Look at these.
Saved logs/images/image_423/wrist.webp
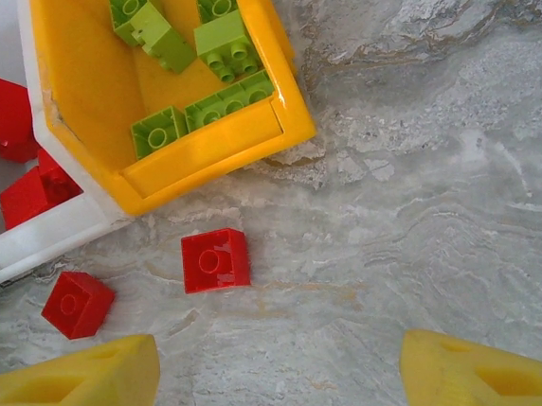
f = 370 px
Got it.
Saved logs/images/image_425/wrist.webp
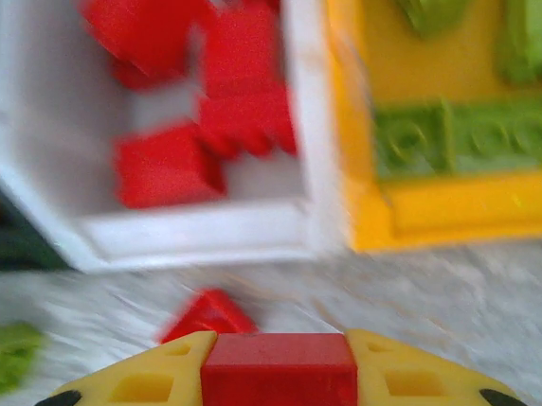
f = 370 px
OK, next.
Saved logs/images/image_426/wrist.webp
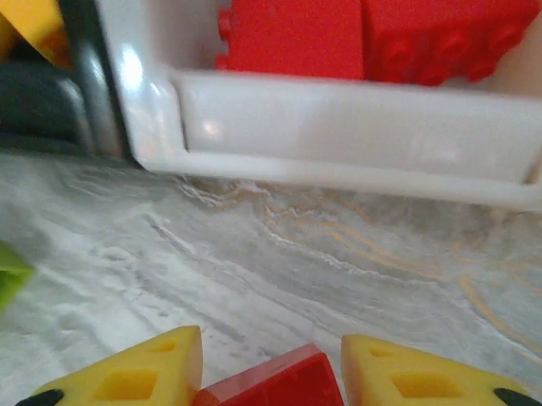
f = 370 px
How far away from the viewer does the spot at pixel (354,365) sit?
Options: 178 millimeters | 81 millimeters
81 millimeters

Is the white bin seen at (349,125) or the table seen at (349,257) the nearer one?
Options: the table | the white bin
the white bin

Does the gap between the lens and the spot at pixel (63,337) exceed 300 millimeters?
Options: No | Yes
No

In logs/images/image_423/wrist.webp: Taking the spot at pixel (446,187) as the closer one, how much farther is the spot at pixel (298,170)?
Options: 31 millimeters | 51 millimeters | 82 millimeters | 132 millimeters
31 millimeters

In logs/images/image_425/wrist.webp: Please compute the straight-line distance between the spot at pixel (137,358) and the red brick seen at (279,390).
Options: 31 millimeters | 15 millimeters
31 millimeters

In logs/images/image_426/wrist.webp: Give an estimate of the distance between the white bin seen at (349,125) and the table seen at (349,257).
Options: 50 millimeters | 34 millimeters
50 millimeters

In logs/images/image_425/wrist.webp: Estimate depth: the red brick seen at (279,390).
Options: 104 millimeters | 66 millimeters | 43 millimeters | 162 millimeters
66 millimeters

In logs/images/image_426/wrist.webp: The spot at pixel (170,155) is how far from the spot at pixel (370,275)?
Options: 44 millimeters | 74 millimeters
74 millimeters

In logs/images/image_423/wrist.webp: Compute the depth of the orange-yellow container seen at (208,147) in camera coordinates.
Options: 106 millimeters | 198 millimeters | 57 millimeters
198 millimeters

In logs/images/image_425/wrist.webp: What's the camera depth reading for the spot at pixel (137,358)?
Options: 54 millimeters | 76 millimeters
76 millimeters

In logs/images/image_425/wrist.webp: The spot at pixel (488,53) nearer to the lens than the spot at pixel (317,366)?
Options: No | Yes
No

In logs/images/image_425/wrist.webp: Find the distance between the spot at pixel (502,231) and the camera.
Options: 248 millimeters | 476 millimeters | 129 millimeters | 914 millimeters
129 millimeters

